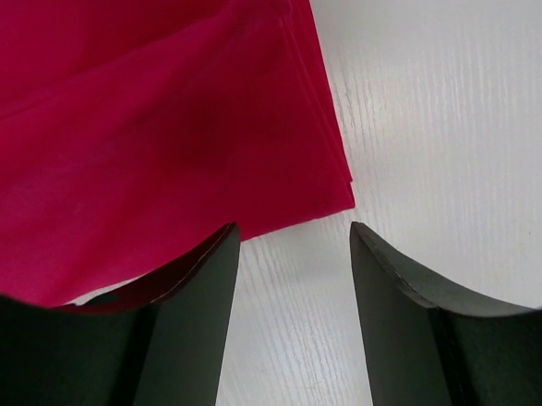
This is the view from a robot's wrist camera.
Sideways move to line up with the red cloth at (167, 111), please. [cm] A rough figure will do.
6 left
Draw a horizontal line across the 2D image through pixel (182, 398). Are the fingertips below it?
no
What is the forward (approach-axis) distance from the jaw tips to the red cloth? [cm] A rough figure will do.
5
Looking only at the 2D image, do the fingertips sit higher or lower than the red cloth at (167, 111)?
lower
